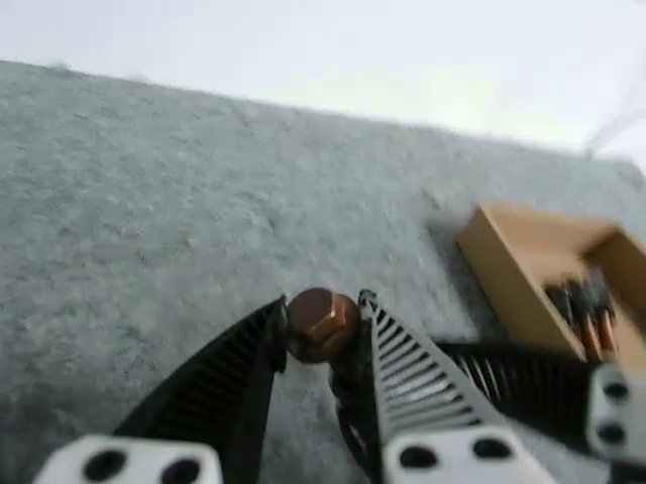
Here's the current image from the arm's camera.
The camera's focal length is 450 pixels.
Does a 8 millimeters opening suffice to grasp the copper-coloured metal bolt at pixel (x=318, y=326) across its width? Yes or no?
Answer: no
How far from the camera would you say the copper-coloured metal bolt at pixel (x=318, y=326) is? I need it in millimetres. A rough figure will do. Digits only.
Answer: 121
